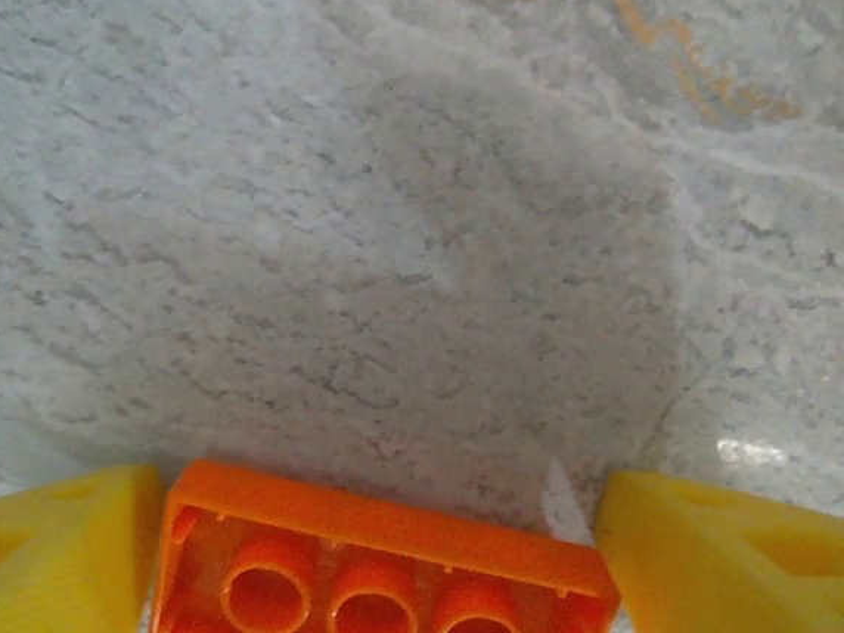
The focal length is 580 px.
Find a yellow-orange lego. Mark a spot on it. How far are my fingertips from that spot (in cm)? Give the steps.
Where the fingertips would meet: pixel (387, 497), depth: about 9.3 cm
Yellow-orange lego: pixel (264, 552), depth: about 8.3 cm
Forward = object depth - fingertip depth = 8.3 - 9.3 = -1.0 cm
Right of the fingertips: about -1.8 cm
Down from the fingertips: about 0.4 cm
Straight-line distance = sqrt(forward^2 + right^2 + down^2) = sqrt((-1.0)^2 + (-1.8)^2 + 0.4^2) = 2.1 cm
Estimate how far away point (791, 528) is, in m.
0.069
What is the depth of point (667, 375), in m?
0.086
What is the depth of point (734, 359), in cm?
8.4
